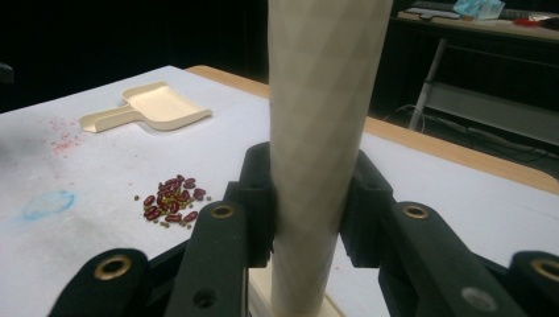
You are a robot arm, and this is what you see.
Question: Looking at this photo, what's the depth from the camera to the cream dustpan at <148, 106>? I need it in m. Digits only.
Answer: 0.534

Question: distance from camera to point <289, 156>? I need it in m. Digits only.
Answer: 0.072

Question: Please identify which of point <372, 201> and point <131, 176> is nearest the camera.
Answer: point <372, 201>

